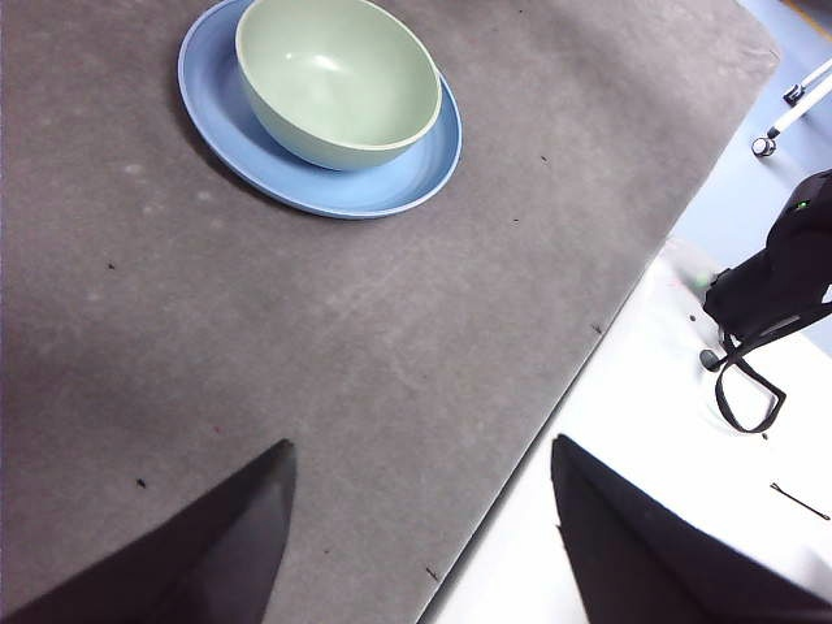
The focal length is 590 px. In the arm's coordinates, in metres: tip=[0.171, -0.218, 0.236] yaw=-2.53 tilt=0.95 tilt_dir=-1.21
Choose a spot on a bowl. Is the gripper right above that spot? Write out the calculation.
Bowl: pixel (339, 77)
Going straight down, the gripper lands at: (291, 585)
Error right in the picture ≈ -0.008 m, ignoring height (the point only appears right of the landing spot because of the viewpoint)
Error up in the picture ≈ 0.356 m
Picture right, in the arm's axes = (cos(yaw), sin(yaw)) = (cos(-2.53), sin(-2.53)) = (-0.819, -0.574)
Picture up, in the arm's axes = (-sin(yaw), cos(yaw)) = (0.574, -0.819)
Move = error right × picture right + error up × picture up = -0.008 × (-0.819, -0.574) + 0.356 × (0.574, -0.819) = (0.211, -0.287) m
Target = tip + move = (0.171, -0.218) + (0.211, -0.287) = (0.382, -0.505) m
Distance to move = √(0.211² + (-0.287)²) = 0.356 m
Lined up (within 0.02 m)? 0.356 ≥ 0.02, so no
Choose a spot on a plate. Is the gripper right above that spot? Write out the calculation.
Plate: pixel (389, 190)
Going straight down, the gripper lands at: (291, 585)
Error right in the picture ≈ 0.038 m
Error up in the picture ≈ 0.263 m
Picture right, in the arm's axes = (cos(yaw), sin(yaw)) = (cos(-2.53), sin(-2.53)) = (-0.819, -0.574)
Picture up, in the arm's axes = (-sin(yaw), cos(yaw)) = (0.574, -0.819)
Move = error right × picture right + error up × picture up = 0.038 × (-0.819, -0.574) + 0.263 × (0.574, -0.819) = (0.120, -0.237) m
Target = tip + move = (0.171, -0.218) + (0.120, -0.237) = (0.291, -0.455) m
Distance to move = √(0.120² + (-0.237)²) = 0.266 m
Lined up (within 0.02 m)? 0.266 ≥ 0.02, so no
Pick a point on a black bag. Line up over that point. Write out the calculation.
Black bag: pixel (780, 265)
Going straight down, the gripper lands at: (291, 585)
Error right in the picture ≈ 0.320 m
Error up in the picture ≈ 0.216 m
Picture right, in the arm's axes = (cos(yaw), sin(yaw)) = (cos(-2.53), sin(-2.53)) = (-0.819, -0.574)
Picture up, in the arm's axes = (-sin(yaw), cos(yaw)) = (0.574, -0.819)
Move = error right × picture right + error up × picture up = 0.320 × (-0.819, -0.574) + 0.216 × (0.574, -0.819) = (-0.138, -0.361) m
Target = tip + move = (0.171, -0.218) + (-0.138, -0.361) = (0.033, -0.579) m
Distance to move = √((-0.138)² + (-0.361)²) = 0.386 m
Already lined up (within 0.02 m)? 0.386 ≥ 0.02, so no
